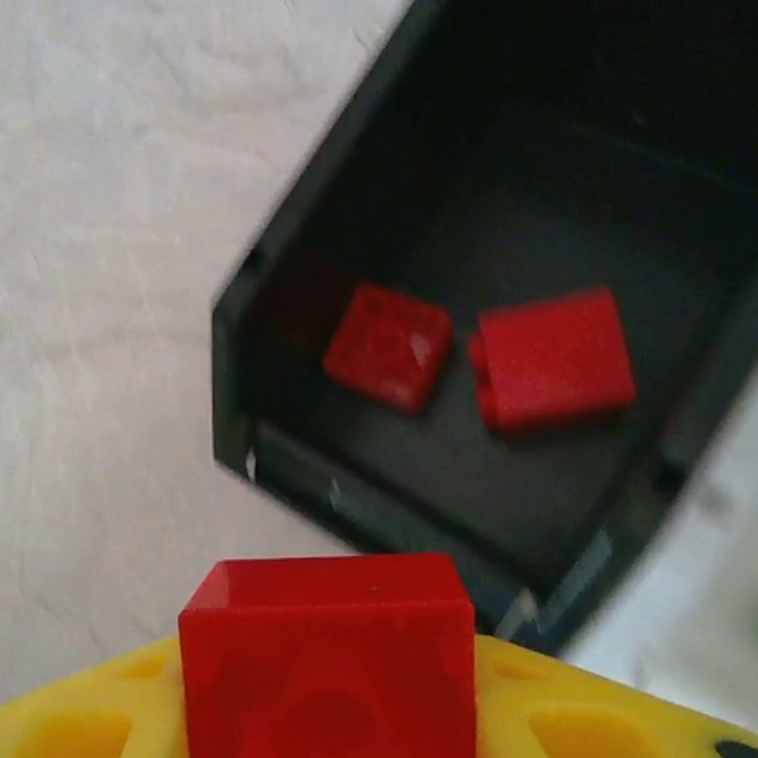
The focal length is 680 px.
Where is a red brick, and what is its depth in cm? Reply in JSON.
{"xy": [327, 682], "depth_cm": 7.0}
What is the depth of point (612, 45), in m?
0.199
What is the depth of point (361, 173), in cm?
18.9
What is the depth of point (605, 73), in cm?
21.1
